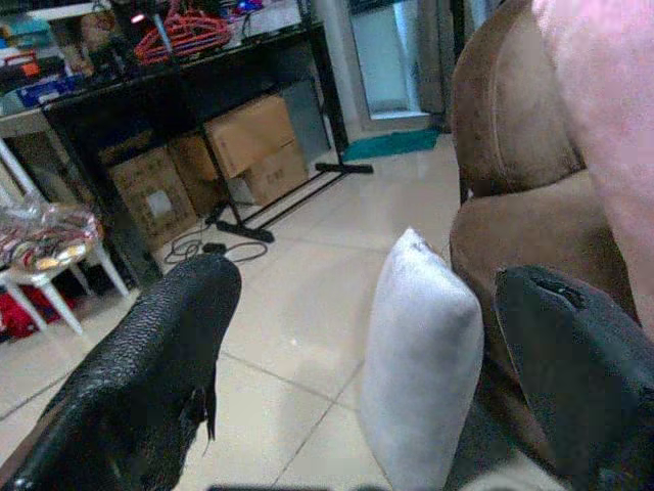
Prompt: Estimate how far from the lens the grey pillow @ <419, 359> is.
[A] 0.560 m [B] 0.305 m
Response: [A] 0.560 m

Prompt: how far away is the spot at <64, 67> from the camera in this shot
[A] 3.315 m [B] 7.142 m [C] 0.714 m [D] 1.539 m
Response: [D] 1.539 m

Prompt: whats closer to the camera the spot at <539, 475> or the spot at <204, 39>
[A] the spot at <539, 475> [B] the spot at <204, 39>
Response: [A] the spot at <539, 475>

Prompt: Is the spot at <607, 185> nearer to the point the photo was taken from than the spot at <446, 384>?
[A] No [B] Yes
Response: [B] Yes

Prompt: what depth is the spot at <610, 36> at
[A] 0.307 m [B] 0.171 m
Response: [A] 0.307 m

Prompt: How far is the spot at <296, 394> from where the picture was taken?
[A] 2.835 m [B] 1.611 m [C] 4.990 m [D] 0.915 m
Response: [D] 0.915 m

